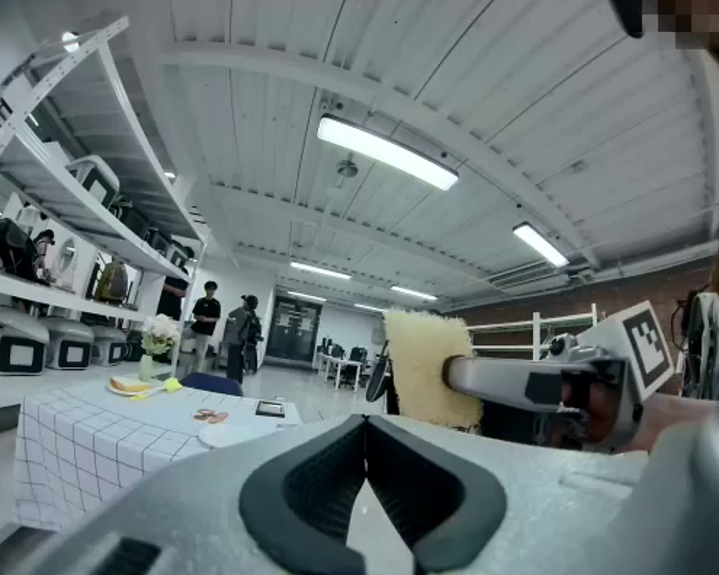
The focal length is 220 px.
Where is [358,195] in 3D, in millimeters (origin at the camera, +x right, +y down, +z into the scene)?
(-22, -1197, 2755)

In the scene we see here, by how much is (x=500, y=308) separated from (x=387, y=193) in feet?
12.126

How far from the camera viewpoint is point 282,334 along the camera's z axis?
4878mm

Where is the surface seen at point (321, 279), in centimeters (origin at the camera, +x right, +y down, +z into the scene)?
(-88.0, -19.3, 507.9)

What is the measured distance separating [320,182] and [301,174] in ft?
0.810

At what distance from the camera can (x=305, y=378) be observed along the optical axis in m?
4.836

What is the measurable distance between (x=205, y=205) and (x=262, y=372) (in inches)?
143.56

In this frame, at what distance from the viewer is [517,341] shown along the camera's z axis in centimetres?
366.5

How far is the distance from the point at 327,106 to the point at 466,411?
2245 millimetres

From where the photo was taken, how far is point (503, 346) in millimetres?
3905

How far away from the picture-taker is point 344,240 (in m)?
3.950

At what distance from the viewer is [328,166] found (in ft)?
7.688

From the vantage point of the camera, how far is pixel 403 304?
214.39 inches

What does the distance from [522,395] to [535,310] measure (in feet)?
16.255

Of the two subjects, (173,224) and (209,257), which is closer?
(173,224)

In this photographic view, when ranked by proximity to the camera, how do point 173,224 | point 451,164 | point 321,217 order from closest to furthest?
point 173,224
point 451,164
point 321,217

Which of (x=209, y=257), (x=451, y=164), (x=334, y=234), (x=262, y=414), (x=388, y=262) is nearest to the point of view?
(x=262, y=414)

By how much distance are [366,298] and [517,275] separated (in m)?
3.348

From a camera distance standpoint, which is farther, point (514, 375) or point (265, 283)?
point (265, 283)

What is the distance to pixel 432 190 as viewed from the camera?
7.989ft

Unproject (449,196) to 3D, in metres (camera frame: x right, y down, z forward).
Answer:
(1.073, -1.111, 2.459)

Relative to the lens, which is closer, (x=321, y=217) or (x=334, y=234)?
(x=321, y=217)

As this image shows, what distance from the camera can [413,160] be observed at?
5.365ft
